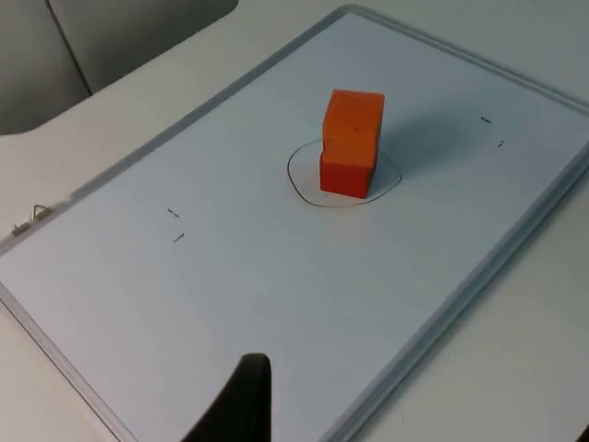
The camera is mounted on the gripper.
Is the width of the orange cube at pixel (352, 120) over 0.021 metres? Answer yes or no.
yes
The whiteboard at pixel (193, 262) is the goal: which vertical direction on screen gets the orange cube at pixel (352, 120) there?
down
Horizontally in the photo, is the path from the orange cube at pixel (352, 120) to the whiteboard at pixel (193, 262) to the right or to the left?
left
